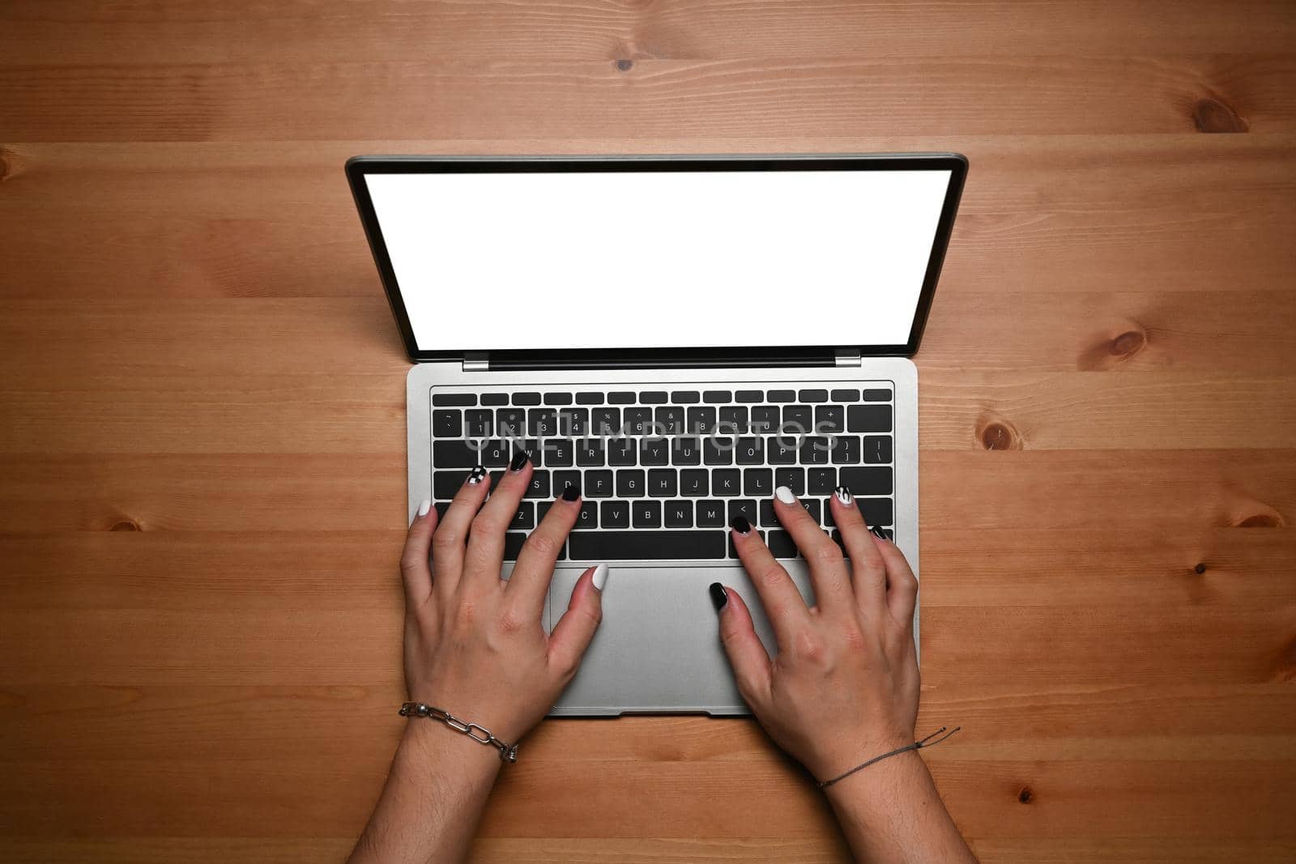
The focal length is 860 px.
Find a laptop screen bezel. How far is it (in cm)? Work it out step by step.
Pixel: (658, 163)
Edges: (373, 252), (948, 246)
Apparent span = √((948 - 373)² + (252 - 246)²) = 575 px
True span ≈ 28.9 cm
Depth = focal length × true span / apparent span = 860 × 28.9 / 575 = 43.2 cm
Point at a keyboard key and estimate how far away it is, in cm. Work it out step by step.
Pixel: (647, 546)
Edges: (570, 546), (723, 544)
Apparent span = √((723 - 570)² + (546 - 544)²) = 153 px
True span ≈ 9.0 cm
Depth = focal length × true span / apparent span = 860 × 9.0 / 153 = 50.6 cm
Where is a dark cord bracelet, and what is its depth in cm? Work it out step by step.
Pixel: (896, 753)
Edges: (820, 785), (962, 727)
Apparent span = √((962 - 820)² + (785 - 727)²) = 153 px
True span ≈ 9.1 cm
Depth = focal length × true span / apparent span = 860 × 9.1 / 153 = 51.2 cm
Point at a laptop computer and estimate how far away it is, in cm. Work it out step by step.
Pixel: (662, 365)
Edges: (382, 278), (917, 449)
Apparent span = √((917 - 382)² + (449 - 278)²) = 562 px
True span ≈ 33.0 cm
Depth = focal length × true span / apparent span = 860 × 33.0 / 562 = 50.5 cm
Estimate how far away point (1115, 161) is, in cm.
53.9
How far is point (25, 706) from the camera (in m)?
0.523
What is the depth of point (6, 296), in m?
0.538
